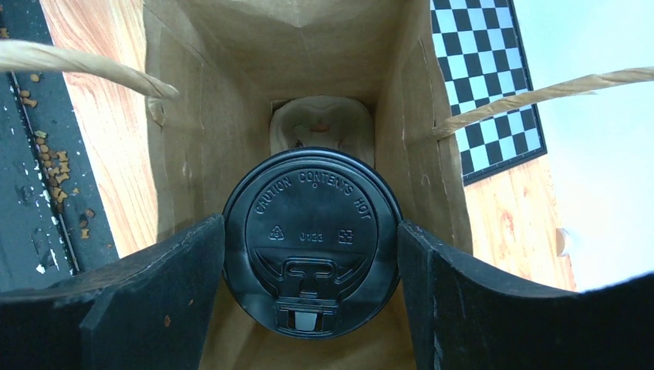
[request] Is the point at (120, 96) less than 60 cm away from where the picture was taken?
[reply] yep
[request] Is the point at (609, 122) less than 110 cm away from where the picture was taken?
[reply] yep
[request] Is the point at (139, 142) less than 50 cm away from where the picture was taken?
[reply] yep
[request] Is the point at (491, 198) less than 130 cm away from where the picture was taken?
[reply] yep
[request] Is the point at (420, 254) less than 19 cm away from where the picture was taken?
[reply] yep
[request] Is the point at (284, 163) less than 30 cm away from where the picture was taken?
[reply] yep
